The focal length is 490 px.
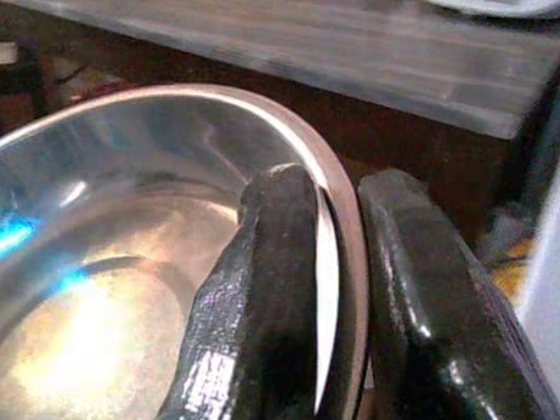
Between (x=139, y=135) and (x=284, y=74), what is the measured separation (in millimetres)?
350

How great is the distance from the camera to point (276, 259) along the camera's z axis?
6.8 centimetres

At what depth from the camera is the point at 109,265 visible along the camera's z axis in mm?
180

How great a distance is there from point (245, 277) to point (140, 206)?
12.7 centimetres

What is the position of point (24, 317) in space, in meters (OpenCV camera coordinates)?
(-0.089, 0.037, 0.177)

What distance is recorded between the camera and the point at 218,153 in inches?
6.42

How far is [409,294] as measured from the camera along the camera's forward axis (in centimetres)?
6.5

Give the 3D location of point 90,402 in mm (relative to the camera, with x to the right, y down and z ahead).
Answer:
(-52, 53, 141)

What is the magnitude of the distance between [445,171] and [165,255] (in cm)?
35.3

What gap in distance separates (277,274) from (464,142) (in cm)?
41.1

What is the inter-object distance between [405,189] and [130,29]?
1.936ft

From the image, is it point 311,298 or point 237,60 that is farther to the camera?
point 237,60

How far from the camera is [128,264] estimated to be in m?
0.178

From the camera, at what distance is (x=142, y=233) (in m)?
0.180

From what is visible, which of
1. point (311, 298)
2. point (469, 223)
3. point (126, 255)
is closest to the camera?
point (311, 298)

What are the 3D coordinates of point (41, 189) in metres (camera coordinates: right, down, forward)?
(-0.088, -0.008, 0.184)

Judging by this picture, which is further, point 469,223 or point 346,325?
point 469,223

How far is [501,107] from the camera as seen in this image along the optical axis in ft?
1.415

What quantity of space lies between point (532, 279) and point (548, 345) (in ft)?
0.154

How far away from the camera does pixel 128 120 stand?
173 millimetres

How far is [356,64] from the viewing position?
0.503m

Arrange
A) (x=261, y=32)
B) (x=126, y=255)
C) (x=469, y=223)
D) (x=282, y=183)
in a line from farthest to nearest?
(x=261, y=32), (x=469, y=223), (x=126, y=255), (x=282, y=183)

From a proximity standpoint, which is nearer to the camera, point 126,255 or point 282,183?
point 282,183
